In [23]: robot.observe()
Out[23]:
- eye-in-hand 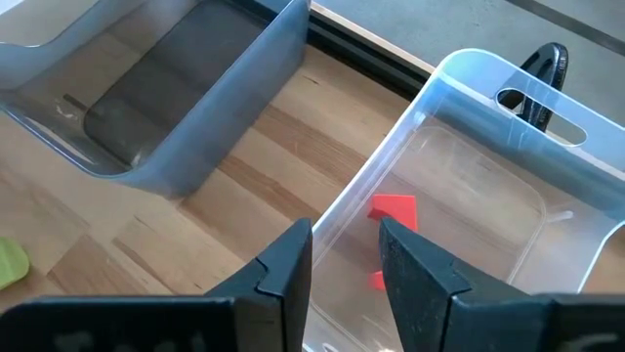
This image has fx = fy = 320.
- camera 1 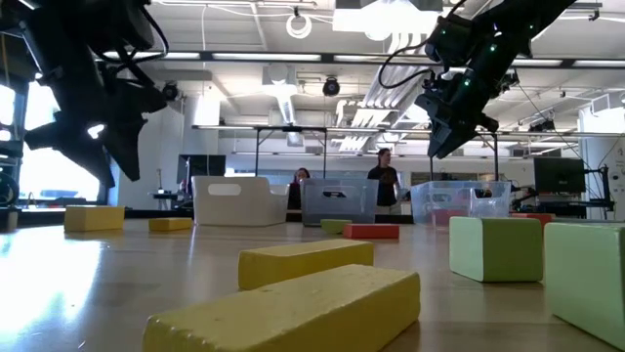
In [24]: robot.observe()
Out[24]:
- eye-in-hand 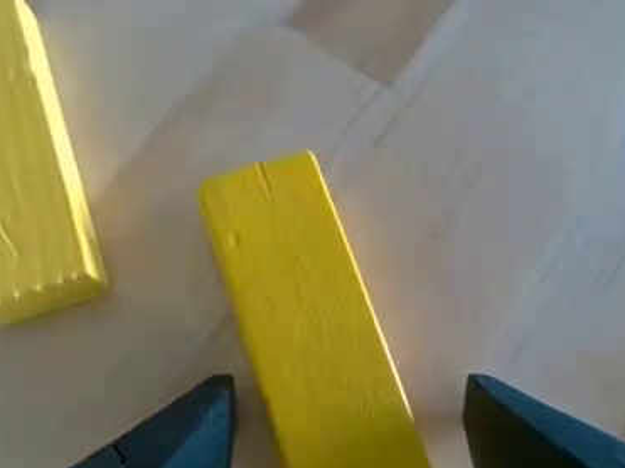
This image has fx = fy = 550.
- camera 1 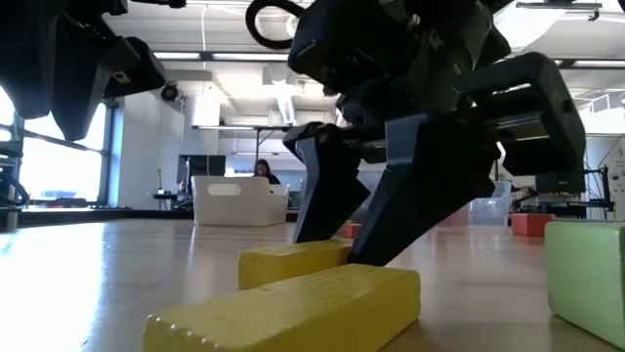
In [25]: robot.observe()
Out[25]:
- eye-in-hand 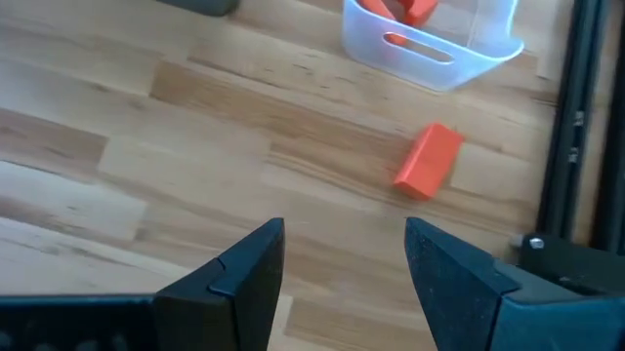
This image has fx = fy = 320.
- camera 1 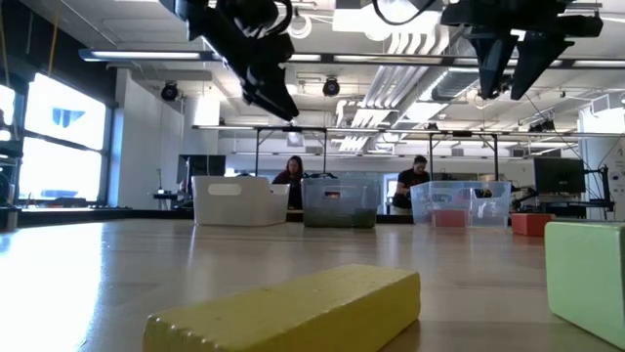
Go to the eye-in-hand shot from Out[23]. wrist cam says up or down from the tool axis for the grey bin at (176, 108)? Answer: up
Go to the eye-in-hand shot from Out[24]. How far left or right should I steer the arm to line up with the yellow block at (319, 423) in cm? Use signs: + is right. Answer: -0.8
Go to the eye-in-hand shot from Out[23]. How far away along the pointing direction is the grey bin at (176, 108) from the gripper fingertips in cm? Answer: 17.6
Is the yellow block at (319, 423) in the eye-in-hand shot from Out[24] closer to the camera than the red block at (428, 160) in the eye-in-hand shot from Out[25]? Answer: Yep.
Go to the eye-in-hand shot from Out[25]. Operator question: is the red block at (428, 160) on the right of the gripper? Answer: Yep.
